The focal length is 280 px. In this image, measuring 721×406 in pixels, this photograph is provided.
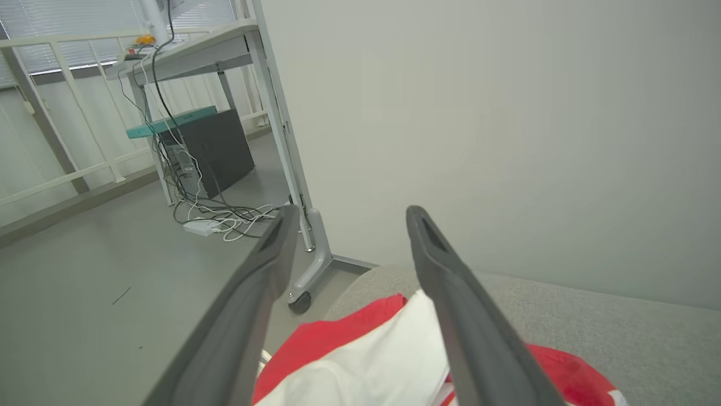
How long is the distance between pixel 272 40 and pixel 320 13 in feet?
0.503

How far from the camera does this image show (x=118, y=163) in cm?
207.7

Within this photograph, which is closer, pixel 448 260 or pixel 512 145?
pixel 448 260

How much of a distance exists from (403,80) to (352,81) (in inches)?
4.61

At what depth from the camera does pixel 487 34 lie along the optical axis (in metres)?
0.446

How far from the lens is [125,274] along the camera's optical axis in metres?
1.164

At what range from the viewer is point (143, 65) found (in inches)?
42.22

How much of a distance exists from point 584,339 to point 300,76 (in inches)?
26.84

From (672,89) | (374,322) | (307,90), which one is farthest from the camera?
(307,90)

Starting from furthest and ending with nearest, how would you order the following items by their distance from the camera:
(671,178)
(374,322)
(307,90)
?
1. (307,90)
2. (671,178)
3. (374,322)

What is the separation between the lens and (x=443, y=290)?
7.3 centimetres

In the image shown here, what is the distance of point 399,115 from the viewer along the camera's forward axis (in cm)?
58.4

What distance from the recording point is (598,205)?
480 millimetres

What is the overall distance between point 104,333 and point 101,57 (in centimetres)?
198.0

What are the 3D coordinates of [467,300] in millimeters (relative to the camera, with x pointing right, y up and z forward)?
(26, -24, 68)

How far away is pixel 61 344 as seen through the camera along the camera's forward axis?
2.881ft

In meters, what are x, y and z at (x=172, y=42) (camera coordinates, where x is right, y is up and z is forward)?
(-0.694, 0.589, 0.990)

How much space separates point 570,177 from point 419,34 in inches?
14.52

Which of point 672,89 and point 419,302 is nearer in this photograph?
point 419,302

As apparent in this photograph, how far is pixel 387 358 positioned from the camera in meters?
0.169

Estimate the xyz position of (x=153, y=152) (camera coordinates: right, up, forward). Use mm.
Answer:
(-1168, 283, 1551)

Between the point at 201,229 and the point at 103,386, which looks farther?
the point at 201,229

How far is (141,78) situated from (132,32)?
1244 mm
